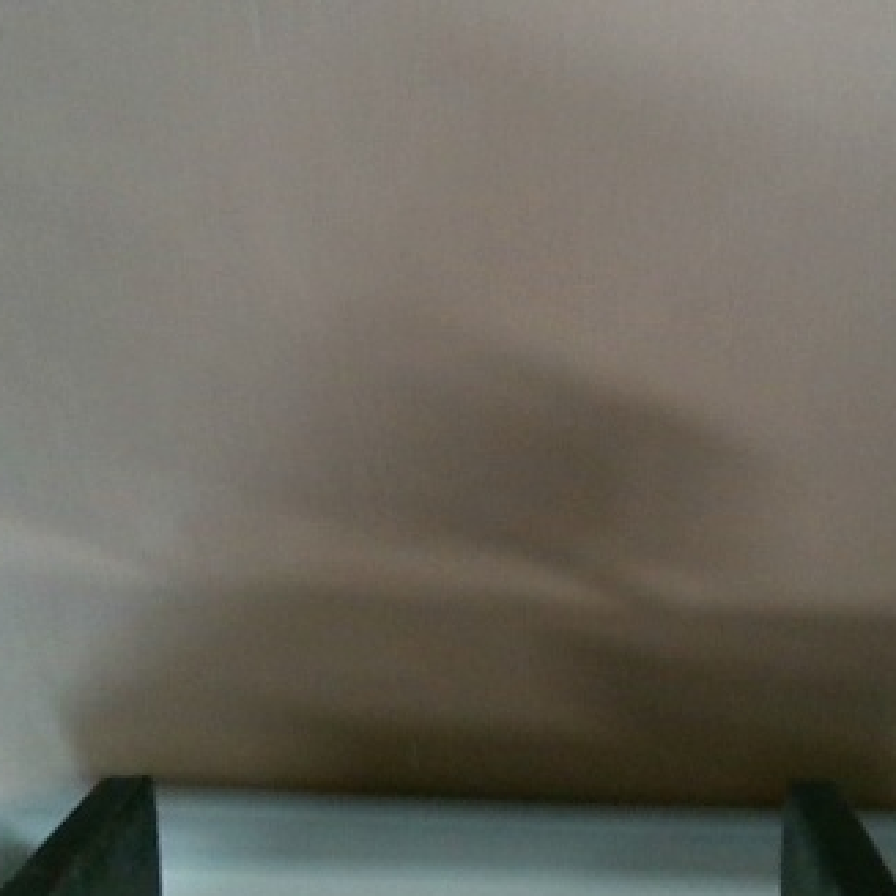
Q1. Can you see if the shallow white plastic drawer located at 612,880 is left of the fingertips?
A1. Nope.

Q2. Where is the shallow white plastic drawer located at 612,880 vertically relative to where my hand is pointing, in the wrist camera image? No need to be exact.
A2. Down 4 cm.

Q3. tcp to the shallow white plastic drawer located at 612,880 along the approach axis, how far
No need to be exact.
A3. 6 cm.

